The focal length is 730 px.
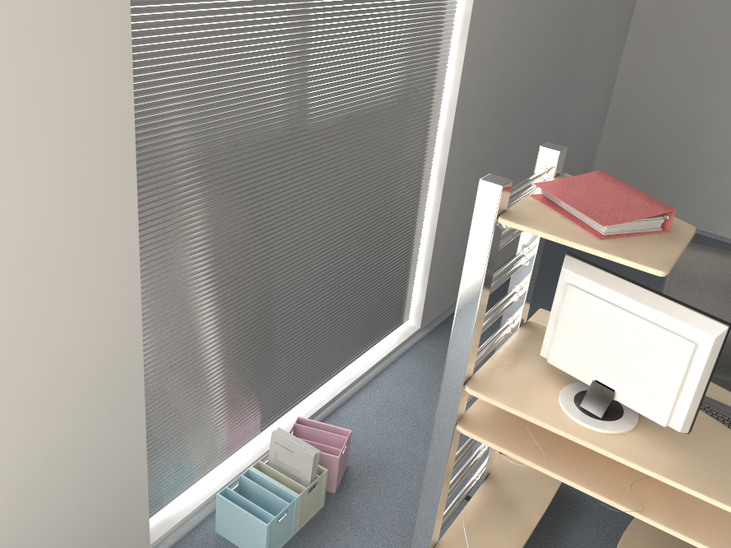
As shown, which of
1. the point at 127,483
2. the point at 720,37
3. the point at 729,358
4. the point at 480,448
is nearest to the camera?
the point at 127,483

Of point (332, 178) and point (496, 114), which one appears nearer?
point (332, 178)

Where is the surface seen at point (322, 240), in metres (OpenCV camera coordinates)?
(-0.18, -0.14, 3.10)

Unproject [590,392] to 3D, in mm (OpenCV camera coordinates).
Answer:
(698, 366, 2249)

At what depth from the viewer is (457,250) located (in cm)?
429

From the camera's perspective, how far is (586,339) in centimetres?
224

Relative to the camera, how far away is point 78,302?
6.57 ft

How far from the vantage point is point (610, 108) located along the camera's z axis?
621cm

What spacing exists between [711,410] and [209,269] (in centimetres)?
184

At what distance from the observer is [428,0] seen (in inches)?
125

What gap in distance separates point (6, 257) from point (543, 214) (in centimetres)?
142

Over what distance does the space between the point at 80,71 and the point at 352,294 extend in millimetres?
1947

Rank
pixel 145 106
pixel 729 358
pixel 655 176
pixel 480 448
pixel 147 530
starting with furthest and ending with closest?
pixel 655 176 → pixel 729 358 → pixel 480 448 → pixel 147 530 → pixel 145 106

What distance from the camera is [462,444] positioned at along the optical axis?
342 cm

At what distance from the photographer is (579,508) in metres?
3.13

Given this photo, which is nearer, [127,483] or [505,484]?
[127,483]

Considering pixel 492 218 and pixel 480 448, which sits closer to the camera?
pixel 492 218

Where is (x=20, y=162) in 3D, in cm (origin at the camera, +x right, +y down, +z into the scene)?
(-80, -26, 171)

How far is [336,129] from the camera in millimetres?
2898

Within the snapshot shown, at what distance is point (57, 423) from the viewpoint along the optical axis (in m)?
2.09

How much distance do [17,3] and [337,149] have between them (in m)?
1.53

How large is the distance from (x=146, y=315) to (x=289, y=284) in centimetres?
76

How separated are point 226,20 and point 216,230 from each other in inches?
27.3
